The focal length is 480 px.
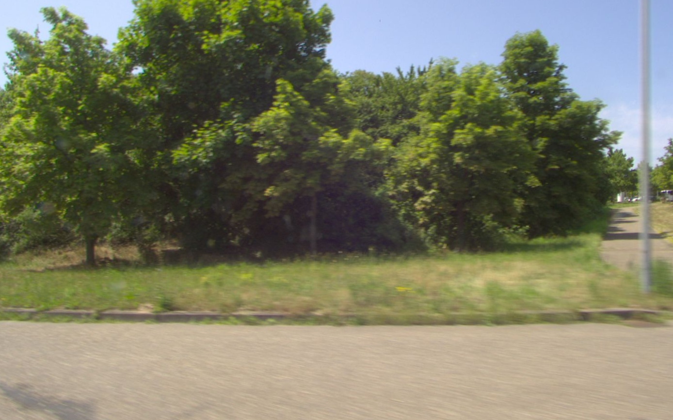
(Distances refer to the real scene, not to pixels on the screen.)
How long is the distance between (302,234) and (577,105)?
1522 centimetres

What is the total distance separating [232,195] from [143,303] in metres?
8.09

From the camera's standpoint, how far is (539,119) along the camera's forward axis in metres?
23.4

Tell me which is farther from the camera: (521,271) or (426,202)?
(426,202)

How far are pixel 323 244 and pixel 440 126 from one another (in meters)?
6.44

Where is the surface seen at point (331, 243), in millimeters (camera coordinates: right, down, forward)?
(-167, 1297, 19178)

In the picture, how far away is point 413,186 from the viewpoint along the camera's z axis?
19708 millimetres

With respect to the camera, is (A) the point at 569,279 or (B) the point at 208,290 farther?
(A) the point at 569,279

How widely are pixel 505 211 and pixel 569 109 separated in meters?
7.91

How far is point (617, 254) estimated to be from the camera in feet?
55.7

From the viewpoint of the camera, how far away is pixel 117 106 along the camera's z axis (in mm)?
16379

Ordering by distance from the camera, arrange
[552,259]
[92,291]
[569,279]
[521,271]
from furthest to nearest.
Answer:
[552,259]
[521,271]
[569,279]
[92,291]

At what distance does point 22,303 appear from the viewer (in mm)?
7966

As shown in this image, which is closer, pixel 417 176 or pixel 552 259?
pixel 552 259

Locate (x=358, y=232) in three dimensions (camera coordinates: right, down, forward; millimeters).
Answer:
(922, 911, 19636)

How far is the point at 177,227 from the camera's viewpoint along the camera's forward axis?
1912 centimetres

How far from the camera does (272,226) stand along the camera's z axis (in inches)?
730

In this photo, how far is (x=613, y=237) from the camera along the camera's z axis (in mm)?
24983

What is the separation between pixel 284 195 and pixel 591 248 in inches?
450

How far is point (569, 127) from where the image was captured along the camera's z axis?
75.8 ft

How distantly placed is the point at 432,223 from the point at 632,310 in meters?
16.3

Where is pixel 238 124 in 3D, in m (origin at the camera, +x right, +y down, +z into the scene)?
(-2.99, -2.52, 14.75)

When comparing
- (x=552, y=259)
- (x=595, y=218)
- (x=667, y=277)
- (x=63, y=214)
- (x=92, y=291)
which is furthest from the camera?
(x=595, y=218)
